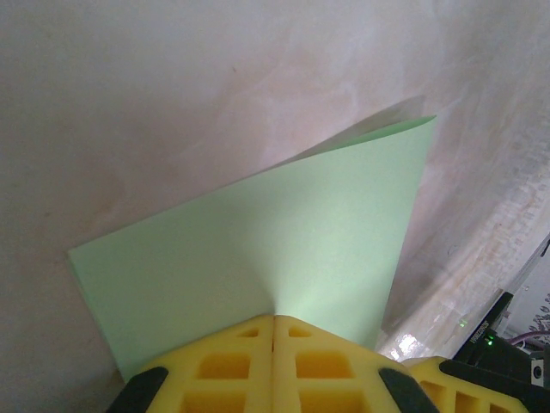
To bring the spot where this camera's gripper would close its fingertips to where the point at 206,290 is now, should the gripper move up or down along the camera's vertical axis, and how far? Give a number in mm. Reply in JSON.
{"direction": "up", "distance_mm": 17}

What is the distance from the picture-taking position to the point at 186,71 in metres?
0.05

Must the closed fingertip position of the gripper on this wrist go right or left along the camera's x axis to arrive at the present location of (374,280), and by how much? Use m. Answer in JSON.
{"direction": "right", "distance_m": 0.039}

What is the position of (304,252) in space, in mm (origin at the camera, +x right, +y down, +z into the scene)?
(9, 11, 91)

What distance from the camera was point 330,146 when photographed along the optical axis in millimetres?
80

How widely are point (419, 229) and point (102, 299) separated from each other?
0.411ft

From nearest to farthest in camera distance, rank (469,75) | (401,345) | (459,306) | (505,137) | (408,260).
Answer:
(469,75), (408,260), (505,137), (401,345), (459,306)

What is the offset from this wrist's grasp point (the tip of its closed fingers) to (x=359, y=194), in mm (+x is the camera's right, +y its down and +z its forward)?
(25, -38, 3)

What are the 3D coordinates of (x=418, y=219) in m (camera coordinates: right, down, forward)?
(0.060, 0.004, 0.136)

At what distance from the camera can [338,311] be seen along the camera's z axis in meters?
0.12

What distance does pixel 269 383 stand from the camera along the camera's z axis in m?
0.06

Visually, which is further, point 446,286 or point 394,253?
point 446,286

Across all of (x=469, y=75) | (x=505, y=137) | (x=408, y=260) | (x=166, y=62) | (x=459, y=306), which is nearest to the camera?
(x=166, y=62)

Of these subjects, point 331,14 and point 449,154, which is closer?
point 331,14

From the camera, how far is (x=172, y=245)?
0.06m

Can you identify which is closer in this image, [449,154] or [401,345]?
[449,154]

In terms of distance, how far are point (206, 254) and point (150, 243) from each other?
13mm

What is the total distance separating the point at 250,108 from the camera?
0.06 m

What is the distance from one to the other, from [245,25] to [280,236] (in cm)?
4.6

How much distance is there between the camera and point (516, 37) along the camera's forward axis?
127 mm

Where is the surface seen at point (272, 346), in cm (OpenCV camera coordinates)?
(0.1, 3.0, 7.3)

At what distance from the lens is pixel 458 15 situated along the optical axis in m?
0.09

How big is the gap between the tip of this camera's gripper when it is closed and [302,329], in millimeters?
15

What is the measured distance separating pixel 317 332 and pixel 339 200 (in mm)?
34

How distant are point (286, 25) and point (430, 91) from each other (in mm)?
62

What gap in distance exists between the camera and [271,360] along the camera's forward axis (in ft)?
0.22
